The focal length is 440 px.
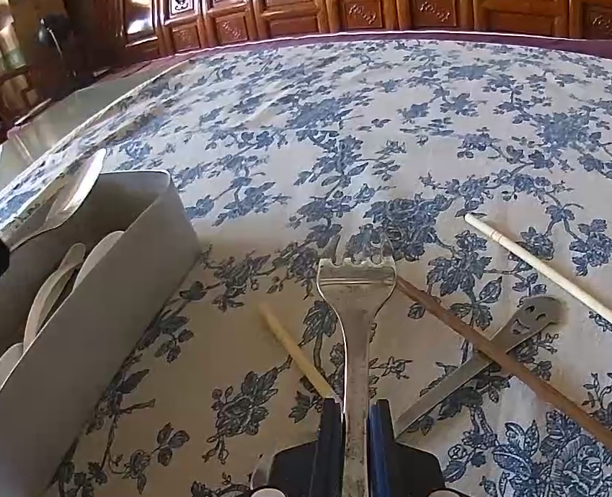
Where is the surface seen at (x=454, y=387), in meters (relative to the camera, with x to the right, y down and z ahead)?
(0.060, 0.056, 0.167)

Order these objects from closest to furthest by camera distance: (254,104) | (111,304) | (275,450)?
(275,450), (111,304), (254,104)

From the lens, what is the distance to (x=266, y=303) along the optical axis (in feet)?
0.754

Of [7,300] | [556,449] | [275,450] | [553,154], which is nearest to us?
[556,449]

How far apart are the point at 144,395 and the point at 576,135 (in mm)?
363

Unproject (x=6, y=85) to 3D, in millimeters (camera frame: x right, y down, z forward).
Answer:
(-1233, -703, 1426)

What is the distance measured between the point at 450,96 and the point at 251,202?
22.8 cm

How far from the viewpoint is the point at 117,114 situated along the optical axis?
60.1 centimetres

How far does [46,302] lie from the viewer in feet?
0.804

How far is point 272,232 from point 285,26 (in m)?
1.269

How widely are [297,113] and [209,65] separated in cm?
35.6

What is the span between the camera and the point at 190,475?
0.161 m

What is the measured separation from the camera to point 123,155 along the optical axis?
1.513 feet

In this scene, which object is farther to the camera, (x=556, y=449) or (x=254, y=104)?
(x=254, y=104)

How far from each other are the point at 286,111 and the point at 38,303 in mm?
302

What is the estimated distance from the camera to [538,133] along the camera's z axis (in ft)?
1.048

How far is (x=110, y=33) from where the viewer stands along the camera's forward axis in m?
1.676

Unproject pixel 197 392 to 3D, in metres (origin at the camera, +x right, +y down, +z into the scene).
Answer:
(-0.052, 0.065, 0.194)

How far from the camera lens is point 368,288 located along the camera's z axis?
0.511ft

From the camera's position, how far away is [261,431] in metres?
0.171

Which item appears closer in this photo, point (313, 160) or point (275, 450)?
point (275, 450)

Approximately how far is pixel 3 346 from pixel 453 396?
282mm

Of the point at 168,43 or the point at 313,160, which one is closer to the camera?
the point at 313,160
